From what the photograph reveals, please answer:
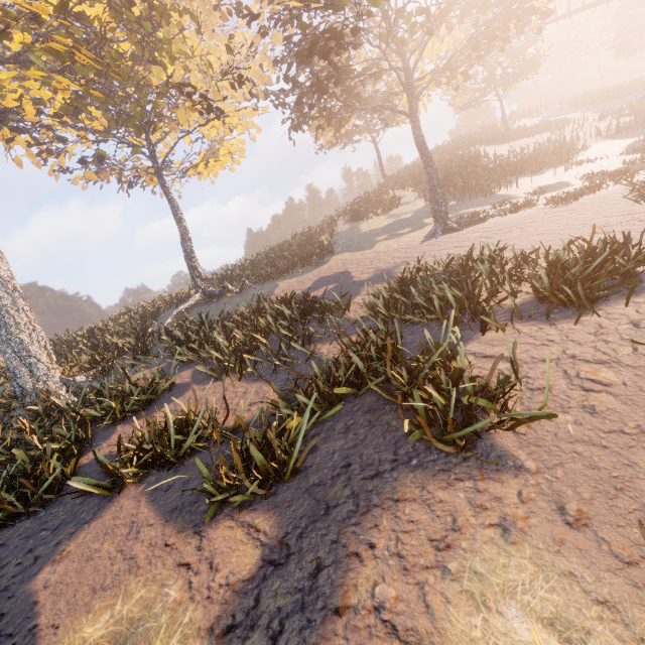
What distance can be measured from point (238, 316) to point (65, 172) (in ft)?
60.7

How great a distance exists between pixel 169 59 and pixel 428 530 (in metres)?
18.6

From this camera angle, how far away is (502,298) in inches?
315

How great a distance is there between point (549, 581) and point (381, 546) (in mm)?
1585

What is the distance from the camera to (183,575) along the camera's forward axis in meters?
4.05

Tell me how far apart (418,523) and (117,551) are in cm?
438

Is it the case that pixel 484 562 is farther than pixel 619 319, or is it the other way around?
pixel 619 319

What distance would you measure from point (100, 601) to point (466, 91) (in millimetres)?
45899

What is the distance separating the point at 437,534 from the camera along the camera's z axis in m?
3.59

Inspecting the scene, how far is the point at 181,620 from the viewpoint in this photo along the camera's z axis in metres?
3.55

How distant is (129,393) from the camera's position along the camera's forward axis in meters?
9.50

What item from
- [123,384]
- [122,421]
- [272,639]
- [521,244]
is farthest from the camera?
[521,244]

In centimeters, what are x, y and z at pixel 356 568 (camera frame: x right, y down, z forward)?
(37, 267, 349)

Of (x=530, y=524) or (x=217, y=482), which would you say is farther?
(x=217, y=482)

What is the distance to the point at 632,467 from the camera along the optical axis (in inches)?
147

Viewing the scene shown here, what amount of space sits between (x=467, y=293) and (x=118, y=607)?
349 inches

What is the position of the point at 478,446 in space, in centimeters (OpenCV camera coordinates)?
(216, 173, 448)

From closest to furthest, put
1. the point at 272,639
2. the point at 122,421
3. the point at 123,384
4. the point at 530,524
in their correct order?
the point at 272,639 < the point at 530,524 < the point at 122,421 < the point at 123,384

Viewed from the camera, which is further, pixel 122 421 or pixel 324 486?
pixel 122 421

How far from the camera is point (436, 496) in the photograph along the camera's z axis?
3.99 m

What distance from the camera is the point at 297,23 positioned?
45.8 ft

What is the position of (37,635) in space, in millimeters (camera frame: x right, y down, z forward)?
(-3471, 3815, 3932)

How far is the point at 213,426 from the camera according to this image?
22.3ft
